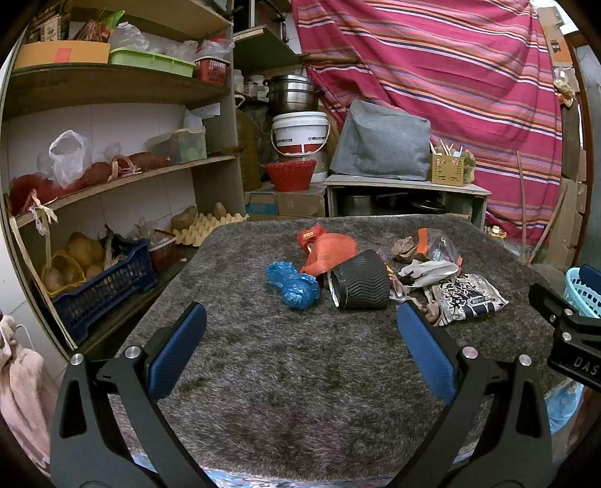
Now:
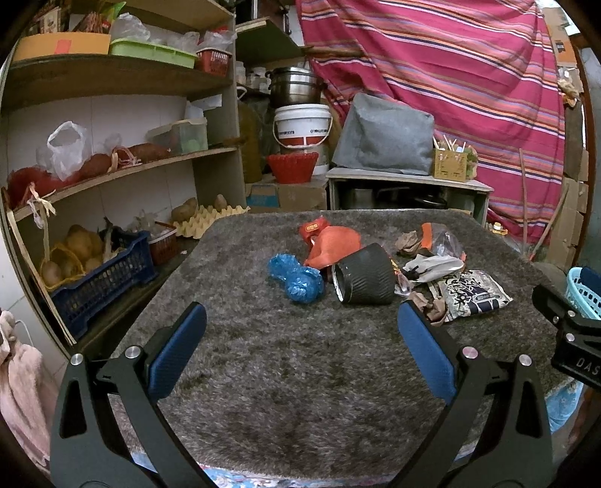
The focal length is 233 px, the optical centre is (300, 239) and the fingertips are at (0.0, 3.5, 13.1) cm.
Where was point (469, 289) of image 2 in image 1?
[464, 293]
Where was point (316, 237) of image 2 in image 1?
[312, 244]
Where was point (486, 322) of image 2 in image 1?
[482, 325]
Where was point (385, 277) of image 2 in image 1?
[380, 282]
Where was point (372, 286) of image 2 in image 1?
[367, 291]
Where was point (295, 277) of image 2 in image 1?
[291, 284]
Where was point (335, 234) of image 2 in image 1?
[331, 240]
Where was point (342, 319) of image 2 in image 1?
[337, 324]
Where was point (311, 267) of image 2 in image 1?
[308, 273]
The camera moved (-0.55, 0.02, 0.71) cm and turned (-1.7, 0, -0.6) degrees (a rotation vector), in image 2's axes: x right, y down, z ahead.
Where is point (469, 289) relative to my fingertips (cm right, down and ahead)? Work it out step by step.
Same point in image 1: (464, 293)
Lens distortion: too large to triangulate
Depth by eye ~ 24.6 cm
Right of the camera ~ 22.7 cm
Down from the camera ~ 6.7 cm
Offset = (right, down, depth) - fingertips = (22.7, 6.7, 24.6) - (0.0, 3.5, 13.1) = (22.7, 3.2, 11.5) cm
Between the fingers? no
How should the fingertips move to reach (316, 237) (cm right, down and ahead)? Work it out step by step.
Same point in image 1: (312, 244)
Lens distortion: small
With the camera's turn undone = (312, 244) rotated by (1.7, 0, 0.6) degrees = (312, 237)
Disparity in x = 312 - 316 = -4 px, too small to triangulate
Depth by eye ~ 38.1 cm
Right of the camera = (x - centre x) * depth / focal length = (316 - 300) * 38.1 / 233 = 2.6 cm
Down from the camera = (y - centre y) * depth / focal length = (237 - 239) * 38.1 / 233 = -0.3 cm
Offset = (right, down, depth) - fingertips = (2.6, -0.3, 38.1) - (0.0, 3.5, 13.1) = (2.6, -3.8, 25.0) cm
Between the fingers? no
